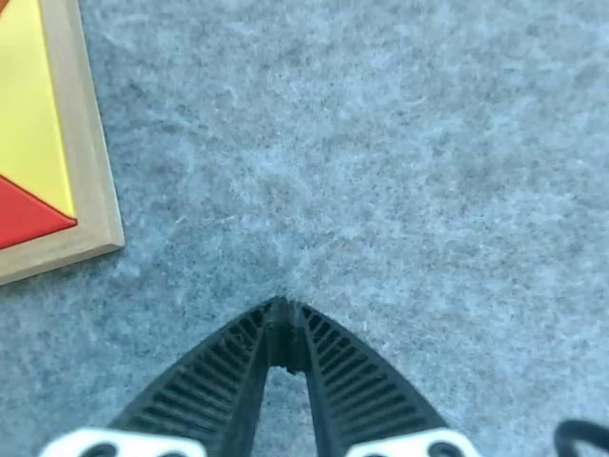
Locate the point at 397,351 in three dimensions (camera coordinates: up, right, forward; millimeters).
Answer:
(-38, 25, 131)

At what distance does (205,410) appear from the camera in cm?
8.4

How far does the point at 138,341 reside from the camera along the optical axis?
5.56 inches

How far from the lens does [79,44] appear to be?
0.156 m

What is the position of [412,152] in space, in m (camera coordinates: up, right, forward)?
(0.025, 0.031, 0.139)

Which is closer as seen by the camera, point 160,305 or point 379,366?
point 379,366

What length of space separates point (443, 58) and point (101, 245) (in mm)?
128

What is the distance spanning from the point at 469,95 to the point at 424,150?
23 mm

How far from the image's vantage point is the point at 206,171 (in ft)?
0.483

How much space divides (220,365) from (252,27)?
0.383ft

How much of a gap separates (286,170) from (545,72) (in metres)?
0.089

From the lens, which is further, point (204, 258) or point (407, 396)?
point (204, 258)

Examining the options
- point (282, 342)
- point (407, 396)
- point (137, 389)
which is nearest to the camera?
point (407, 396)

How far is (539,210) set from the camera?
133 millimetres

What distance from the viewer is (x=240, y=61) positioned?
15.2 cm

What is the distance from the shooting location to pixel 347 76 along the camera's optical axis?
0.146 metres

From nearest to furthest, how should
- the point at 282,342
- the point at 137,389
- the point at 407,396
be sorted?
the point at 407,396 < the point at 282,342 < the point at 137,389

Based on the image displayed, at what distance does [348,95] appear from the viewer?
0.476ft

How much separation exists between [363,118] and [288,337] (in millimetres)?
75

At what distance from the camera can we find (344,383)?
92 mm

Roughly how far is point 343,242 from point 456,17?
85mm

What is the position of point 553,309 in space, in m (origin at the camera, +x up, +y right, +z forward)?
(-0.024, 0.071, 0.129)

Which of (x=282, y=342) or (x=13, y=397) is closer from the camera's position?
(x=282, y=342)
